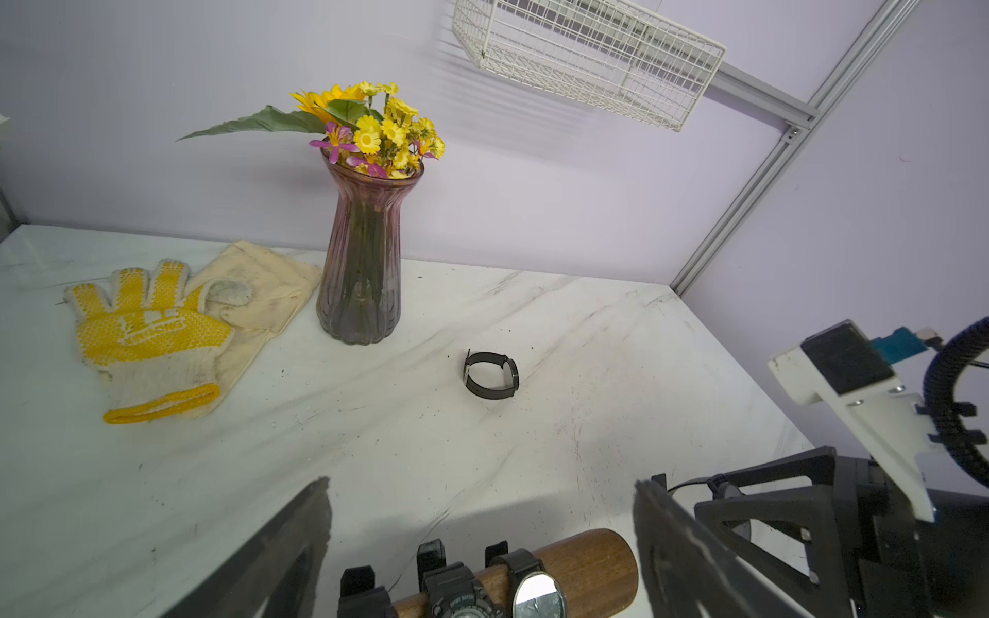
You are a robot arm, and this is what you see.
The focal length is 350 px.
If a depth image from this camera shows near things brighter, would the watch seen at (458, 595) appear darker than the knit glove seen at (146, 338)?
Answer: No
If this image were a map with north pointing down, which of the vase seen at (358, 303) or the watch seen at (458, 595) would lie further north?
Answer: The watch
Were the knit glove seen at (146, 338) and the vase seen at (358, 303) swapped, would the camera then see the vase seen at (358, 303) to the left or right of the knit glove seen at (146, 338)?
Answer: Left
Suppose a coordinate system puts the watch seen at (458, 595) at a higher x than the knit glove seen at (146, 338). Toward which image side, right or left, does x increase?
Answer: Right
Coming at the vase seen at (358, 303) from the side opposite the gripper: is that from the right or left in the image?
Answer: Left
